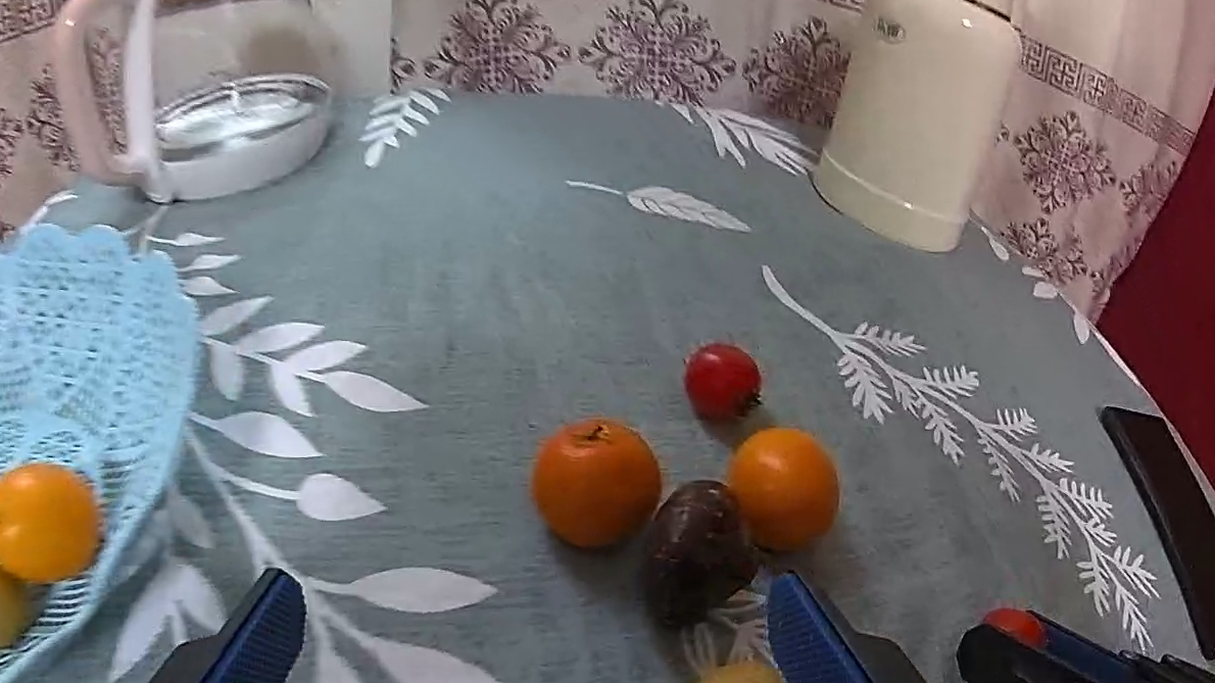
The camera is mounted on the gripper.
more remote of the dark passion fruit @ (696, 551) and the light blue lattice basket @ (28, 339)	light blue lattice basket
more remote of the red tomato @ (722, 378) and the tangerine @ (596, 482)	red tomato
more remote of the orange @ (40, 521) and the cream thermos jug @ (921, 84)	cream thermos jug
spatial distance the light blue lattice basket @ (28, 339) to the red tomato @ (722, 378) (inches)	11.4
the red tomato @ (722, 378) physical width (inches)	1.2
